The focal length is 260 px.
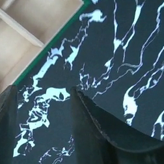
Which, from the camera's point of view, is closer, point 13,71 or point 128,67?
point 13,71

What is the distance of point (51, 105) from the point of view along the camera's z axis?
241 mm

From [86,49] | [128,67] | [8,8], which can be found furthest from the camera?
[128,67]

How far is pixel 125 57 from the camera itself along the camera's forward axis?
0.246 m

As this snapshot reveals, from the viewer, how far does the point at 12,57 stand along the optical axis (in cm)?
20.3

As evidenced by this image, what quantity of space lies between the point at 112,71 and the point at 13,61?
0.095m

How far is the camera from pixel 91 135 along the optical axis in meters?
0.085

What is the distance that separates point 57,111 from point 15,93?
11.3 centimetres

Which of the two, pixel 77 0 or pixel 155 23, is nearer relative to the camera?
pixel 77 0

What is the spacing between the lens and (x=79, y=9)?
0.205 metres

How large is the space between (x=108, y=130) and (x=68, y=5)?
14.2 centimetres

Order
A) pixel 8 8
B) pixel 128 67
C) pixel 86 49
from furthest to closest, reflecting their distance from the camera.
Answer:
1. pixel 128 67
2. pixel 86 49
3. pixel 8 8

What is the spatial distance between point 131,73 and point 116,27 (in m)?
0.051

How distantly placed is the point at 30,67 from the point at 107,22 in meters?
0.079

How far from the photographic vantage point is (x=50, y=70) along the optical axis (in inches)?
8.86

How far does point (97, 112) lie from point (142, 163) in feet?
0.180

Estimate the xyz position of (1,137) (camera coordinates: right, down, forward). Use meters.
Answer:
(-0.030, 0.021, 0.095)

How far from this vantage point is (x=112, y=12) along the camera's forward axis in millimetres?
222

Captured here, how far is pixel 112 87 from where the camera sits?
256mm

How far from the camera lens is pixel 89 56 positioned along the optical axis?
232mm

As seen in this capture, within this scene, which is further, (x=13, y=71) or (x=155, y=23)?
(x=155, y=23)

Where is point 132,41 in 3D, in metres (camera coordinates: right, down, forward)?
(0.046, -0.037, 0.242)

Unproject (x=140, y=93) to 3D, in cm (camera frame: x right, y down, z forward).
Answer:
(5.9, 1.2, 27.2)
